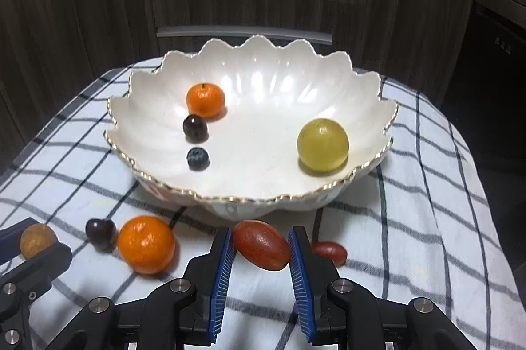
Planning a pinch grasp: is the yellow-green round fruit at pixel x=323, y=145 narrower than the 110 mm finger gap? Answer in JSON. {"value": true}
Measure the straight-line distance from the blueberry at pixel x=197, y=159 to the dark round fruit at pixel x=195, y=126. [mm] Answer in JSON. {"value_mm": 42}
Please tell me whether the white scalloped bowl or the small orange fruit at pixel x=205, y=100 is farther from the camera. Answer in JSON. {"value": "white scalloped bowl"}
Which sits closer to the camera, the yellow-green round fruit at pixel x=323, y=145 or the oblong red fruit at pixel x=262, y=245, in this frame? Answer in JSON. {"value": "oblong red fruit"}
